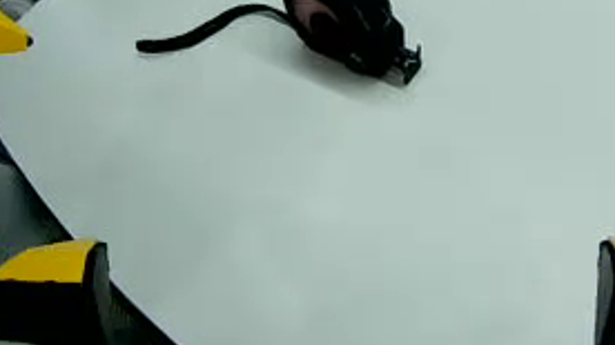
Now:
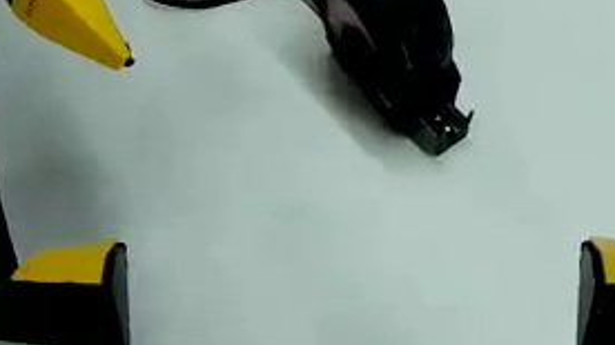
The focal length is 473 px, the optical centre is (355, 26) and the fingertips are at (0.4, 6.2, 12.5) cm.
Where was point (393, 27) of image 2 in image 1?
[348, 3]
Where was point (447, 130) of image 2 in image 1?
[407, 64]
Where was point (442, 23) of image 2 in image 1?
out of view
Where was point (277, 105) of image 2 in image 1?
[274, 92]
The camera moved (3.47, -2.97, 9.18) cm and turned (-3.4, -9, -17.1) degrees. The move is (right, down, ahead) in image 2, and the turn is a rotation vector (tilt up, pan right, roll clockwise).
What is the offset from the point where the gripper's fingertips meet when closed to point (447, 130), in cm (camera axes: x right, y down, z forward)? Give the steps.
Same point in image 1: (407, 64)
Lens distortion: small
Without the rotation = (407, 64) rotated by (3.4, 9, 17.1) degrees = (473, 62)
Disparity in y = 62 - 130 = -68 px
Pixels from centre = 62 - 26 = 36 px
Depth = (focal length × move down - pixels from centre × move ahead) / disparity = (473 × (-2.97) - 36 × 9.18) / (-68) = (-1404.81 - 330.48) / (-68) = -1735.29 / (-68) = 25.5 cm
Right of the camera ≈ 5.1 cm
Down from the camera ≈ 5.7 cm
From the fingertips = (right, down, depth) - fingertips = (5.1, 5.7, 25.5) - (0.4, 6.2, 12.5) = (4.7, -0.5, 13.0) cm
Between the fingers? no
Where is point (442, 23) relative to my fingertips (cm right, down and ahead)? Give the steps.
Same point in image 1: out of view, so can't triangulate
Depth ≈ 23.8 cm
Right of the camera = (x - centre x) × depth / focal length = (442 - 355) × 23.8 / 473 = 4.4 cm
Down from the camera = (y - centre y) × depth / focal length = (23 - 26) × 23.8 / 473 = -0.2 cm
From the fingertips = (right, down, depth) - fingertips = (4.4, -0.2, 23.8) - (0.4, 6.2, 12.5) = (4.0, -6.4, 11.3) cm
Between the fingers? no
